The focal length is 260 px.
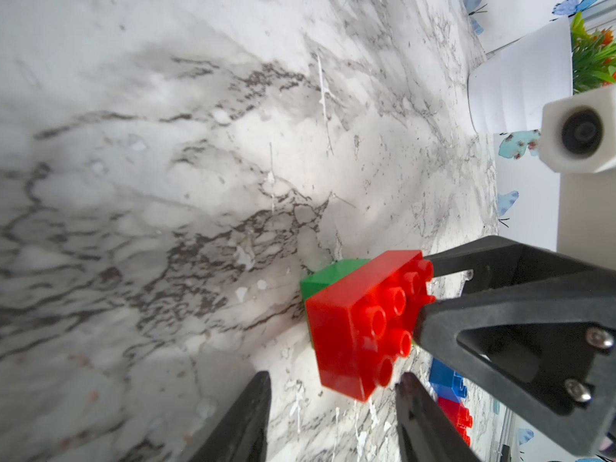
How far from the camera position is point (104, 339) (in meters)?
0.071

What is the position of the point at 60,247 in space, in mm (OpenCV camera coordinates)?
(-58, 4, 67)

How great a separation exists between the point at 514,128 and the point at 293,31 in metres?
0.403

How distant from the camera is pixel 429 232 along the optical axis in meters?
0.237

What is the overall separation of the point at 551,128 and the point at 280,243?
126mm

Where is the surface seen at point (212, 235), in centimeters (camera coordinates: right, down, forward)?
(-3.2, 0.2, 9.3)

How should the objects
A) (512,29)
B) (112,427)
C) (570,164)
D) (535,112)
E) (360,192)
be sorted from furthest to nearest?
(512,29), (535,112), (360,192), (570,164), (112,427)

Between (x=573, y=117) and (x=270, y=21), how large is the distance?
131 mm

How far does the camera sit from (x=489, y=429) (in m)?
0.384

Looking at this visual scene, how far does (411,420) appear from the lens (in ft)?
0.239

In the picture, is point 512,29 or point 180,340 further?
point 512,29

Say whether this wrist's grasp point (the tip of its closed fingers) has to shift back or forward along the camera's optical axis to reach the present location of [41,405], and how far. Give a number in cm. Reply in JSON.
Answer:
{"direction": "back", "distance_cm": 3.1}

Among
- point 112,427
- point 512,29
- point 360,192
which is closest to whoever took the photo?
point 112,427

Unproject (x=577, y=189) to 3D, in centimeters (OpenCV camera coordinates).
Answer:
(12.2, -1.8, 10.6)

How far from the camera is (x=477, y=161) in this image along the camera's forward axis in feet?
1.345

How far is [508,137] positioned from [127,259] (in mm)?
760

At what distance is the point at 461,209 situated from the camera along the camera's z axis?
0.320m

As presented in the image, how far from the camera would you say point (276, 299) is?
0.358ft

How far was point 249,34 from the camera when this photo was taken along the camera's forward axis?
0.108 m

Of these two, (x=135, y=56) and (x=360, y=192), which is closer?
(x=135, y=56)

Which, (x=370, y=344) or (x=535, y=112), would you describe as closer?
(x=370, y=344)

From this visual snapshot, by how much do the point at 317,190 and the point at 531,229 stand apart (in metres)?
0.684

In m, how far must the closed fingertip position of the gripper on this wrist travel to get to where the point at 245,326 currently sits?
0.037

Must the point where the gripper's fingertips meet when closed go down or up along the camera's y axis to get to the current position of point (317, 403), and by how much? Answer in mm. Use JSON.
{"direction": "down", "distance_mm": 24}

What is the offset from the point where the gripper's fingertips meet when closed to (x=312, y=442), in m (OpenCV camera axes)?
(-0.007, 0.039, 0.024)

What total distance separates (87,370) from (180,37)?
0.094 metres

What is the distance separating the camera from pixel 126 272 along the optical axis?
0.248 ft
